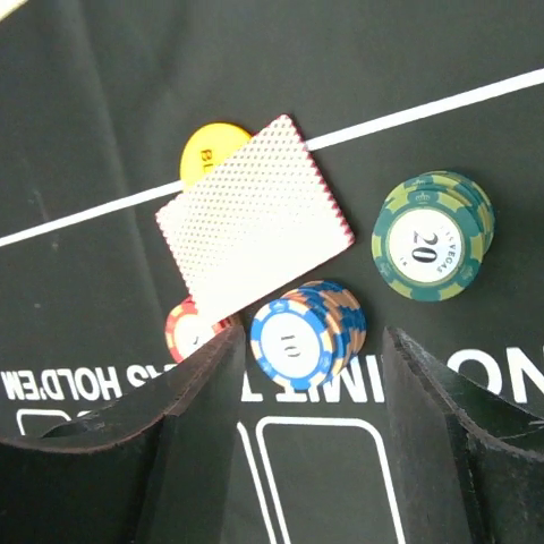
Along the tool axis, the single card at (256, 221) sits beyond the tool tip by 0.09m.
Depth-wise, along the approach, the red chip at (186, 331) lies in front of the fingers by 0.07m.
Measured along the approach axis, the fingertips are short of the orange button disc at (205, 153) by 0.12m.
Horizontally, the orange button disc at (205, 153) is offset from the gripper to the left.
